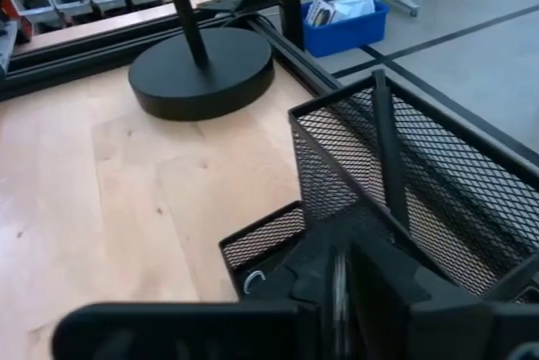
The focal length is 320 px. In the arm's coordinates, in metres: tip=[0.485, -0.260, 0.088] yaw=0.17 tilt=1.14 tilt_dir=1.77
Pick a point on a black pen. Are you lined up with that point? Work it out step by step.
Black pen: at (387, 150)
Going straight down, the gripper lands at: (340, 334)
Error right in the image ≈ 0.026 m
Error up in the image ≈ 0.050 m
Image right, in the arm's axes = (cos(yaw), sin(yaw)) = (cos(0.17), sin(0.17)) = (0.986, 0.169)
Image up, in the arm's axes = (-sin(yaw), cos(yaw)) = (-0.169, 0.986)
Move = error right × image right + error up × image up = 0.026 × (0.986, 0.169) + 0.050 × (-0.169, 0.986) = (0.017, 0.054) m
Target = tip + move = (0.485, -0.260) + (0.017, 0.054) = (0.502, -0.206) m
Length of the move = √(0.017² + 0.054²) = 0.057 m
Lined up (within 0.02 m)? 0.057 ≥ 0.02, so no
